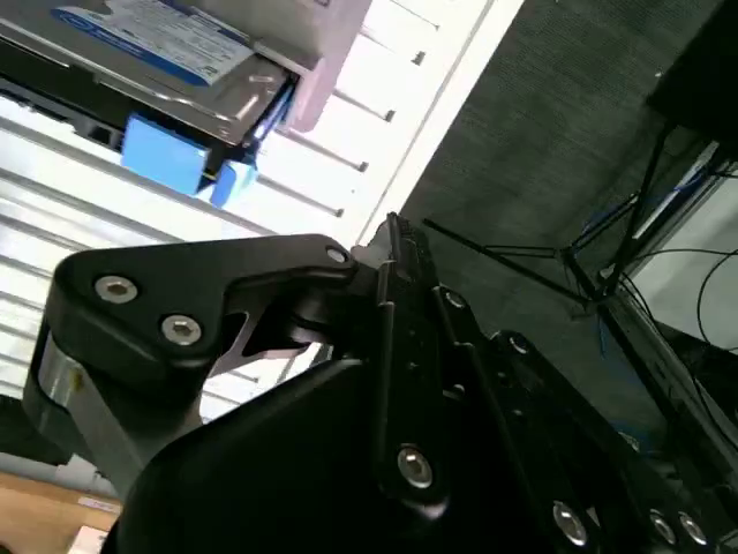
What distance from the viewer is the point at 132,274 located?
7.8 centimetres

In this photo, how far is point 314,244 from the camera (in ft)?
0.38

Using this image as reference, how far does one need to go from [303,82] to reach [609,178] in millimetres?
1147

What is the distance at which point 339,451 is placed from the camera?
0.07 m

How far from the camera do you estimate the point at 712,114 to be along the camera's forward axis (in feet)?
3.56

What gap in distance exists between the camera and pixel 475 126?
1.11 m

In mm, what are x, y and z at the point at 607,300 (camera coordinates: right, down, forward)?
(593, 65, 1123)

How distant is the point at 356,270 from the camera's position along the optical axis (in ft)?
0.40

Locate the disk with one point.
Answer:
(162, 45)

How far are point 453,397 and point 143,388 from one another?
0.06m

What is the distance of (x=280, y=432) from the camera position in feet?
0.22

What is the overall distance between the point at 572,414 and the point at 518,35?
109.7 cm

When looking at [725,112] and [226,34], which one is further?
[725,112]

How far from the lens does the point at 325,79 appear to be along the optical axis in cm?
27.6

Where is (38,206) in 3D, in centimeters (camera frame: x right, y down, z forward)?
(-24.9, -5.2, 34.1)

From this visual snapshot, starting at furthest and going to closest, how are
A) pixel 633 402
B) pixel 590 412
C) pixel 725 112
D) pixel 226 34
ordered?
pixel 633 402 > pixel 725 112 > pixel 226 34 > pixel 590 412

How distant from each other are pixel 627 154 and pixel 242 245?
1287 millimetres

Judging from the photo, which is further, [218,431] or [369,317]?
[369,317]
